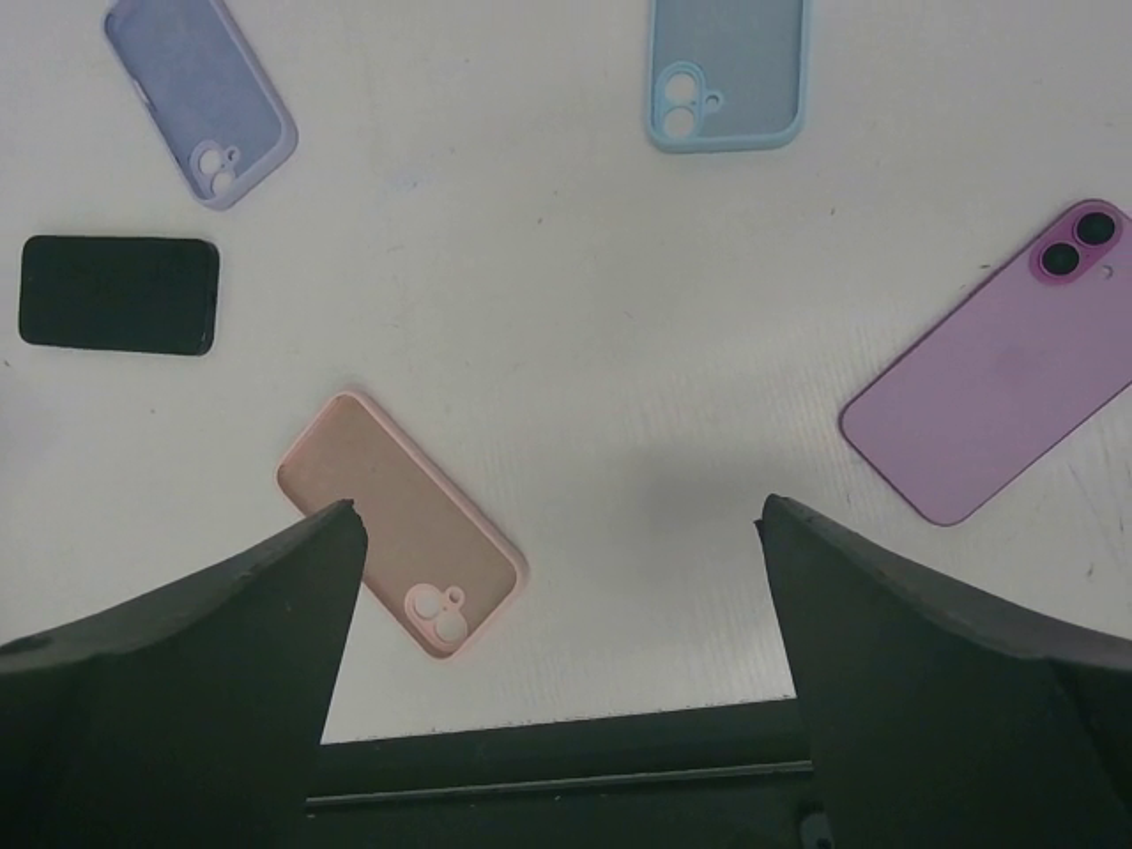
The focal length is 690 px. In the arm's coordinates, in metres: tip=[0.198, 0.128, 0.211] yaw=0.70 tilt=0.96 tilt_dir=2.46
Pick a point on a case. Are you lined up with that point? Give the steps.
Case: at (221, 119)
Spot straight below the gripper: (675, 486)
Offset right in the picture: about -0.268 m
Offset up in the picture: about 0.222 m
Picture right, in the arm's axes = (cos(yaw), sin(yaw)) = (cos(0.70), sin(0.70)) = (0.765, 0.644)
Picture up, in the arm's axes = (-sin(yaw), cos(yaw)) = (-0.644, 0.765)
Move = offset right * picture right + offset up * picture up = -0.268 * (0.765, 0.644) + 0.222 * (-0.644, 0.765) = (-0.348, -0.003) m
Target = tip + move = (0.198, 0.128) + (-0.348, -0.003) = (-0.150, 0.125) m
Distance to move = sqrt((-0.348)^2 + (-0.003)^2) = 0.348 m
Lined up (within 0.02 m)? 0.348 >= 0.02, so no
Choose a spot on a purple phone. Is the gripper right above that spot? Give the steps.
Purple phone: at (1032, 354)
Spot straight below the gripper: (675, 486)
Offset right in the picture: about 0.157 m
Offset up in the picture: about 0.057 m
Picture right, in the arm's axes = (cos(yaw), sin(yaw)) = (cos(0.70), sin(0.70)) = (0.765, 0.644)
Picture up, in the arm's axes = (-sin(yaw), cos(yaw)) = (-0.644, 0.765)
Move = offset right * picture right + offset up * picture up = 0.157 * (0.765, 0.644) + 0.057 * (-0.644, 0.765) = (0.083, 0.145) m
Target = tip + move = (0.198, 0.128) + (0.083, 0.145) = (0.281, 0.273) m
Distance to move = sqrt(0.083^2 + 0.145^2) = 0.167 m
Lined up (within 0.02 m)? 0.167 >= 0.02, so no
